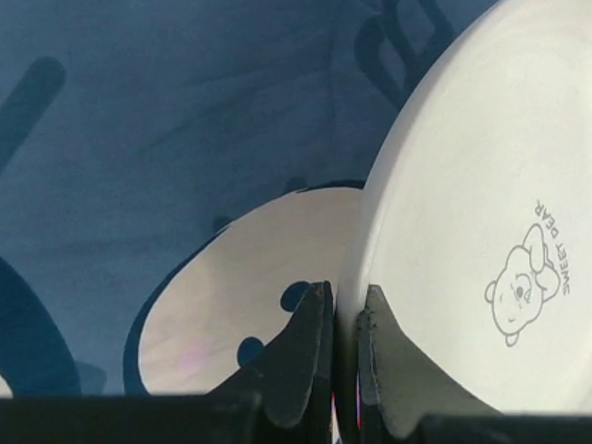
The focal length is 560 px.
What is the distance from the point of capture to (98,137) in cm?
20.0

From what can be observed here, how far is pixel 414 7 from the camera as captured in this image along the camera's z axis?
24.6 cm

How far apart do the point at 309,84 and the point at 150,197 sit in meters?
0.078

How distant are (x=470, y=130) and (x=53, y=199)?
0.462 ft

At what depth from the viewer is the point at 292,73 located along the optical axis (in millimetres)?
226

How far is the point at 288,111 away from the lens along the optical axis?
0.229 m

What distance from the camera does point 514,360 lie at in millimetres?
195

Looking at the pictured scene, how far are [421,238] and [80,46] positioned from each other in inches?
5.14

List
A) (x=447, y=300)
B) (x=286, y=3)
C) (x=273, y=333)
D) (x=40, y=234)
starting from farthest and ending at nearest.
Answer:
(x=273, y=333) > (x=286, y=3) > (x=40, y=234) > (x=447, y=300)

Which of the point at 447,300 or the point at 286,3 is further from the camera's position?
the point at 286,3

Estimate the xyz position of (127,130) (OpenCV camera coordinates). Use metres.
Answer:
(-0.060, -0.033, 0.204)

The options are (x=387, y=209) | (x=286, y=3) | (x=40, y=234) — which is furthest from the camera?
(x=286, y=3)

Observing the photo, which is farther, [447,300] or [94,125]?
[94,125]

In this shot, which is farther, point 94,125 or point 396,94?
point 396,94

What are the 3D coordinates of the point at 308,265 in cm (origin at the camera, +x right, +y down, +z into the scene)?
(0.6, 1.9, 24.6)

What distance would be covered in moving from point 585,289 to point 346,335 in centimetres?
14.9

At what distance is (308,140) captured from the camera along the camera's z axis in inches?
9.24

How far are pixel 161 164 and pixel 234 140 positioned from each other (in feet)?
0.096

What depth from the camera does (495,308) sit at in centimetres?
18.5

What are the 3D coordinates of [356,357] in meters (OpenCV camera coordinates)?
(0.010, 0.023, 0.093)

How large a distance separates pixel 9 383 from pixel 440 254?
0.156 meters

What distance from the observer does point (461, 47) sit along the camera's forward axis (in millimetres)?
127

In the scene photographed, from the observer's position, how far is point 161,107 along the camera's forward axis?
8.16 inches
